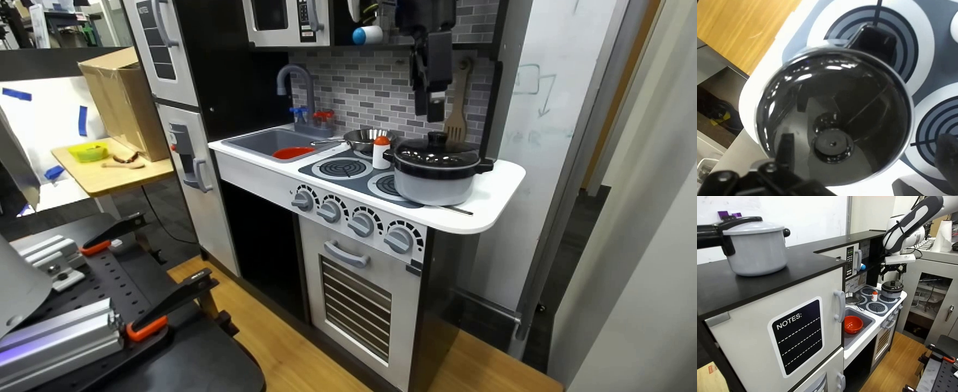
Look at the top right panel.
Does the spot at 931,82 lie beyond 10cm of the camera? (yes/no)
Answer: yes
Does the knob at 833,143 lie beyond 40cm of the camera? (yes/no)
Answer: no
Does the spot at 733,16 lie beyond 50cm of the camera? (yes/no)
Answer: yes
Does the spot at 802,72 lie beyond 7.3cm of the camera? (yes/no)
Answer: yes
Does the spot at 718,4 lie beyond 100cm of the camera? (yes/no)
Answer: no
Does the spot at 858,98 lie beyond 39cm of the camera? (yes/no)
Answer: no
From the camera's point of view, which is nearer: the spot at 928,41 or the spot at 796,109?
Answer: the spot at 796,109
